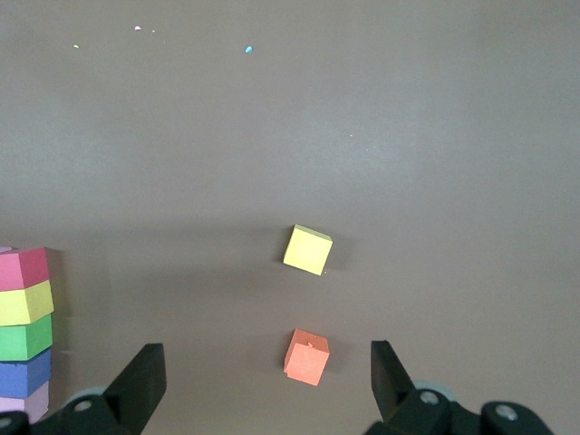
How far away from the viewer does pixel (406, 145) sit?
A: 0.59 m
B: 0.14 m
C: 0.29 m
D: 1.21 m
A
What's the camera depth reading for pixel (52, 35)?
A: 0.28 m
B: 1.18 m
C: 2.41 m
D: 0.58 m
D
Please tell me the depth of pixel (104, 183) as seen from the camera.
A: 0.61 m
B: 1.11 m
A
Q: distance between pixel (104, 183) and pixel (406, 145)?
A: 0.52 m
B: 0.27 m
A
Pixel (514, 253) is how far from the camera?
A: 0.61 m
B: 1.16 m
A
